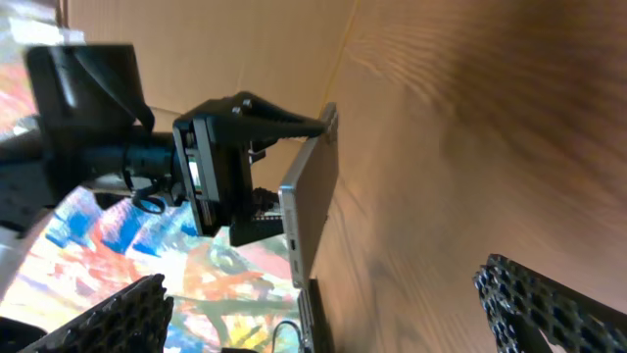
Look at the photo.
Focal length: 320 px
[request] What's the camera depth reading for pixel x=65, y=101?
Options: 232 mm | 391 mm
[reply] 232 mm
[request] I'd like to know the distance between pixel x=243, y=325 and pixel x=197, y=204.
Options: 3465 mm | 1129 mm | 644 mm | 1978 mm
[reply] 1129 mm
[request] Between pixel x=270, y=308 and pixel x=197, y=204, which is nearer the lens?
Options: pixel x=270, y=308 | pixel x=197, y=204
[reply] pixel x=197, y=204
